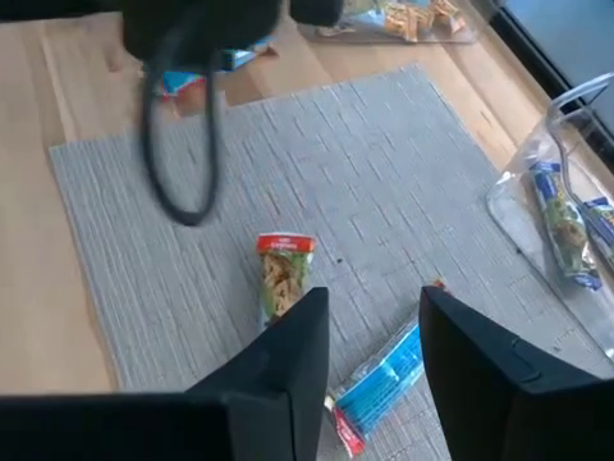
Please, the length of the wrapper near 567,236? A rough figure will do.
Around 126 millimetres, longest side.
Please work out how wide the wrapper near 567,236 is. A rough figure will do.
roughly 36 millimetres
